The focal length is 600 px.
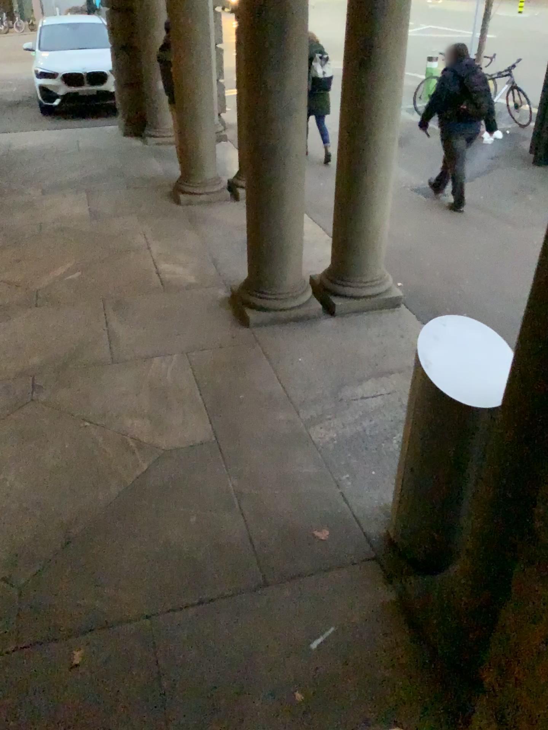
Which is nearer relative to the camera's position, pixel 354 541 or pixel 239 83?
pixel 354 541

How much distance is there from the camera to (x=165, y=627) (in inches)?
92.8

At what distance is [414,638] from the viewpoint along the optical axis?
232 cm

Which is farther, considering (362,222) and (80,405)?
(362,222)

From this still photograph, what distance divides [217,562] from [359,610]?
0.64m

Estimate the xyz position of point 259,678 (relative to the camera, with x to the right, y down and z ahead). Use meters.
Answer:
(-0.05, 1.17, 2.19)

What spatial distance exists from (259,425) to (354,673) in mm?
1509

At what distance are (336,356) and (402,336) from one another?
1.89ft

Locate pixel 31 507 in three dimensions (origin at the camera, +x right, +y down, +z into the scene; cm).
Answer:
(-115, 72, 289)

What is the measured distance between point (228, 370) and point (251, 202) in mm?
1195

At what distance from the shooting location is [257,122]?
3.91 meters

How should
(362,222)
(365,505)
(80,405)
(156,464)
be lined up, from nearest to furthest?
(365,505) → (156,464) → (80,405) → (362,222)

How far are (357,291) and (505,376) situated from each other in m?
2.83

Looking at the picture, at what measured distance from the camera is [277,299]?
4.46 metres

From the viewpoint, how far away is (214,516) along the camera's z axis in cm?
286

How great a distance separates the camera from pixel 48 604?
244cm

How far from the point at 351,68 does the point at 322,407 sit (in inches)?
87.3

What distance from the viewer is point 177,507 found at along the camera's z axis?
2906mm

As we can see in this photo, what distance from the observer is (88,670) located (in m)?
2.21

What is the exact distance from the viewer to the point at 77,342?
13.9 feet

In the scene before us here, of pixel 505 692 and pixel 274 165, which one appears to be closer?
pixel 505 692

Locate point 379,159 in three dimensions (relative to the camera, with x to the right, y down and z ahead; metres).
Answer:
(0.73, -1.35, 4.14)

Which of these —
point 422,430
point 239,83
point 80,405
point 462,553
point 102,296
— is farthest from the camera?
point 102,296
